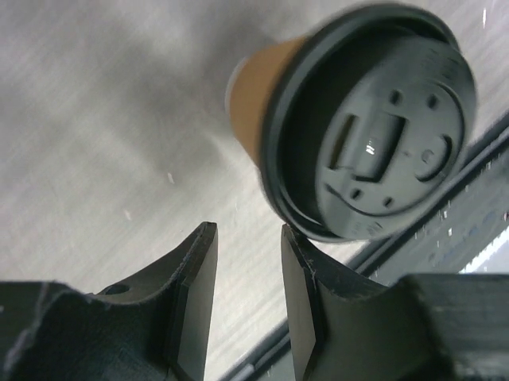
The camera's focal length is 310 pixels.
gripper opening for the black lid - 8.6 cm
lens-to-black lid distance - 9.6 cm
